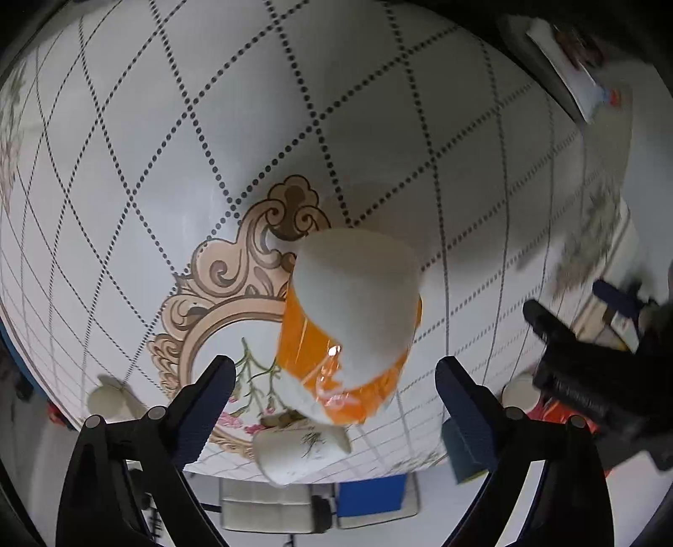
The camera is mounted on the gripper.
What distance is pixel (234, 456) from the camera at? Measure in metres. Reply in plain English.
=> Approximately 0.324m.
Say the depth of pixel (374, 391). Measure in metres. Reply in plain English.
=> 0.119m.
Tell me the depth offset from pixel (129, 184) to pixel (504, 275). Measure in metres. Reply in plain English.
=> Just about 0.078m.
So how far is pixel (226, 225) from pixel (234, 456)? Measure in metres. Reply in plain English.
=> It's about 0.371m.
